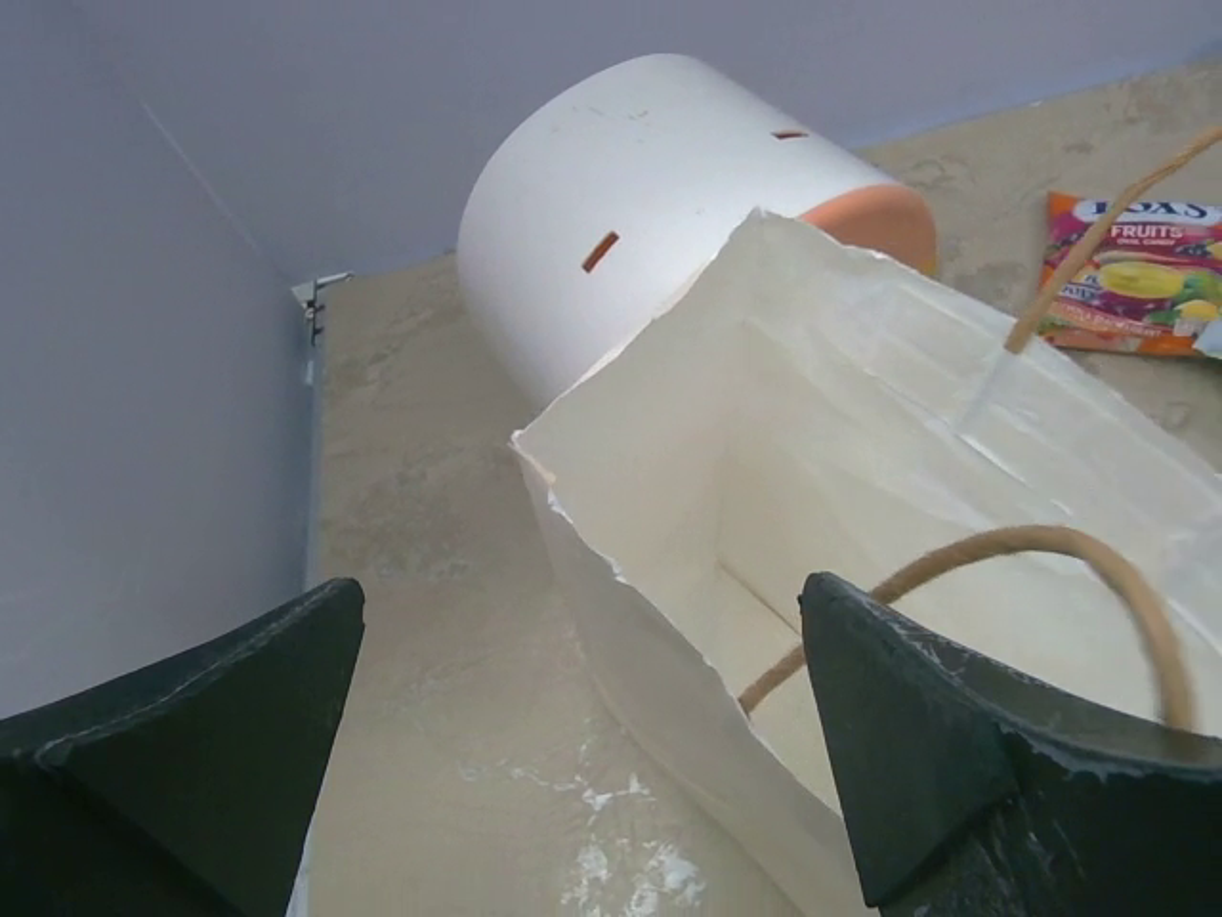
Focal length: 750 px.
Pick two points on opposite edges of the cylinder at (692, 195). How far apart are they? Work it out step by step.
Physical span ≈ 21.5 cm
Edges: (459, 277), (836, 145)
Apparent span = √((836 - 459)² + (277 - 145)²) = 399 px
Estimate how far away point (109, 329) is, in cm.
46.1
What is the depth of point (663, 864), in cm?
43.5
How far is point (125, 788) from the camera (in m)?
0.08
